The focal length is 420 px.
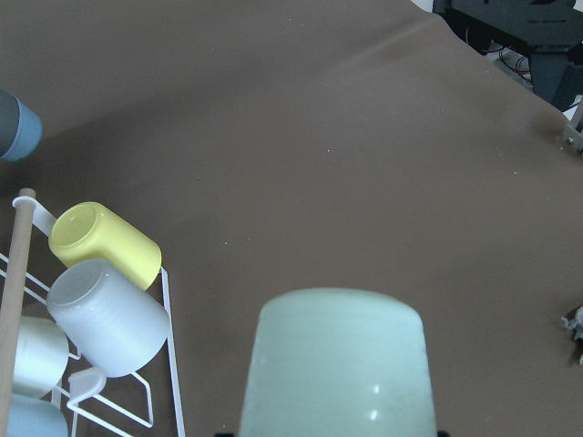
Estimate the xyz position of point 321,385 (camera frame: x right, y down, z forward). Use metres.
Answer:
(0.009, 0.054, 0.134)

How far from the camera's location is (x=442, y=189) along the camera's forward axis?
52.6cm

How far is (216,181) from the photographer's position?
59.9 centimetres

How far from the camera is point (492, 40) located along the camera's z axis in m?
0.706

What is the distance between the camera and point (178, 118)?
27.51 inches

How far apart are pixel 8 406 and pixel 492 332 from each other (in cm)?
41.0

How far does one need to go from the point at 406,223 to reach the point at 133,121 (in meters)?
0.487

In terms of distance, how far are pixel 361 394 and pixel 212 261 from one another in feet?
1.319

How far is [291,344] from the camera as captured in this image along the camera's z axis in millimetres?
154

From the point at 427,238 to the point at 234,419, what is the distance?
0.932 ft

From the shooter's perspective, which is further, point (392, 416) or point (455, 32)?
point (455, 32)

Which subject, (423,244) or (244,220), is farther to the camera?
(244,220)

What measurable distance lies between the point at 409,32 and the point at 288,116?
27.8 cm

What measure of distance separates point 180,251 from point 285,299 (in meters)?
0.375

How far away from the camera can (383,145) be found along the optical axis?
58.7 cm

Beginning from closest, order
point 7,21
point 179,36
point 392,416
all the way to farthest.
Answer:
point 392,416
point 179,36
point 7,21

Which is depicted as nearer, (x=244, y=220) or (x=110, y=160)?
(x=244, y=220)

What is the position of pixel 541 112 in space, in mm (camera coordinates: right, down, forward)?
(341, -144, 575)

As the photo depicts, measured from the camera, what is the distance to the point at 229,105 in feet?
2.293

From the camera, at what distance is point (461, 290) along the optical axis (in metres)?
0.444

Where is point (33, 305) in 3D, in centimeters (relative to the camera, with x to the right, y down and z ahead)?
(-31.9, 10.9, 51.7)

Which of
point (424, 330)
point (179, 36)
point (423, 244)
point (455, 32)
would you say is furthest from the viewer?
point (179, 36)

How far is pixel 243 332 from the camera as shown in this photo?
17.90 inches
